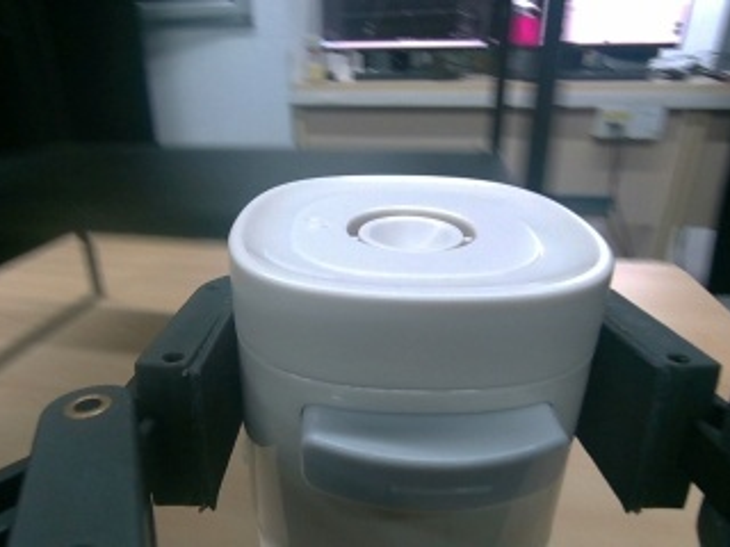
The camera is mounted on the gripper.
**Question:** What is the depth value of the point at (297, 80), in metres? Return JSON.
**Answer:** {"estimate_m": 1.573}

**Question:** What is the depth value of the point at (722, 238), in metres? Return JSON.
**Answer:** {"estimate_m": 1.290}

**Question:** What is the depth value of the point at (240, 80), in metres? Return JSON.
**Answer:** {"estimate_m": 1.566}

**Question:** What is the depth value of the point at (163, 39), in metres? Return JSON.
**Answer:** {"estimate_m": 1.561}

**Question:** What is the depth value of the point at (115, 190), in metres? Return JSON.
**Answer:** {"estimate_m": 0.293}

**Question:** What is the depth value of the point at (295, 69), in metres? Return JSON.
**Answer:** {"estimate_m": 1.569}

